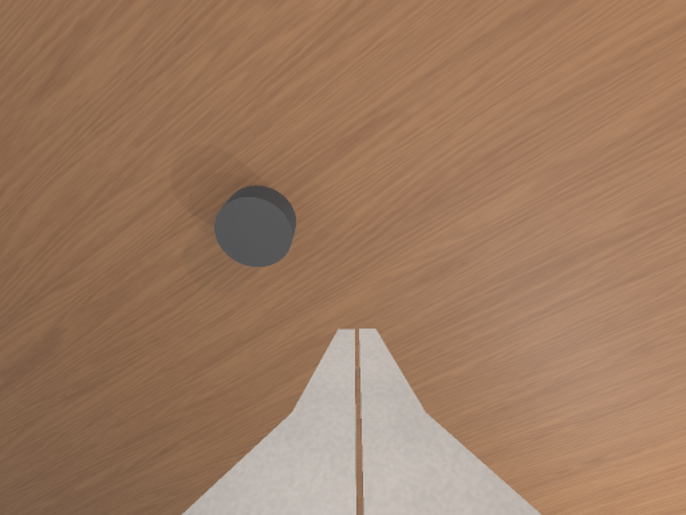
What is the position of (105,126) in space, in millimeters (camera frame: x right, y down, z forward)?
(-146, -80, 226)

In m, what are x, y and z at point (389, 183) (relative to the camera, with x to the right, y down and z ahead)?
(0.030, -0.049, 0.241)

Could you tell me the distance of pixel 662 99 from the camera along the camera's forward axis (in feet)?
0.706

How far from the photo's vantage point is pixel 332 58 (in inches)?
8.11

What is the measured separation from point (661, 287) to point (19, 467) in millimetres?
648

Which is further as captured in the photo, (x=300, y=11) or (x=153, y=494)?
(x=153, y=494)

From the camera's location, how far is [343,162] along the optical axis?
0.235m

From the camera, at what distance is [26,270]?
0.278 metres

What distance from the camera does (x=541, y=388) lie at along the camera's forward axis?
336 millimetres

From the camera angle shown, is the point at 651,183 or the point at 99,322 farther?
the point at 99,322

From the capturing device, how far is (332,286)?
282 millimetres

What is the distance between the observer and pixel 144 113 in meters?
0.221

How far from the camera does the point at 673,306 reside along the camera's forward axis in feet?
0.947

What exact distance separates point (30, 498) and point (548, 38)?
0.675 metres

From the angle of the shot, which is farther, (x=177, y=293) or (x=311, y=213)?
(x=177, y=293)

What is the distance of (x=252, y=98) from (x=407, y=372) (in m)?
0.251

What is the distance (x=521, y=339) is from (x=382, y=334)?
0.384ft
